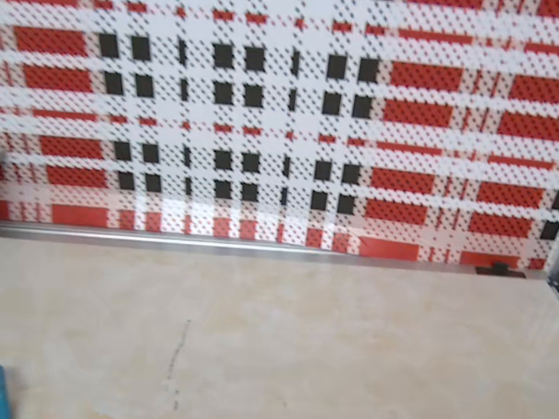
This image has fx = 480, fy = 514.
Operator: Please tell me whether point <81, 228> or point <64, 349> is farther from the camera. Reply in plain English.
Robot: Of point <81, 228> and point <64, 349>, the one farther from the camera is point <81, 228>.
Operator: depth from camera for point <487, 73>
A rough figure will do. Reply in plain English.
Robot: Point <487, 73> lies at roughly 49 cm from the camera.
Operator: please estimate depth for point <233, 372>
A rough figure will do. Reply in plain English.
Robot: From the look of it, point <233, 372> is 38 cm from the camera.
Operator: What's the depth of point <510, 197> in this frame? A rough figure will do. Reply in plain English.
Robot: The distance from the camera to point <510, 197> comes out to 53 cm.
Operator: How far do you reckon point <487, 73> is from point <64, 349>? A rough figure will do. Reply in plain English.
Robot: A straight line from point <487, 73> to point <64, 349> would be 45 cm long.
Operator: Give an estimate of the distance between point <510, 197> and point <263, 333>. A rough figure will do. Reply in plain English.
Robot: Point <510, 197> and point <263, 333> sit about 31 cm from each other.
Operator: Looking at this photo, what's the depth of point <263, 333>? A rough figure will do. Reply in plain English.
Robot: The camera sees point <263, 333> at a depth of 43 cm.
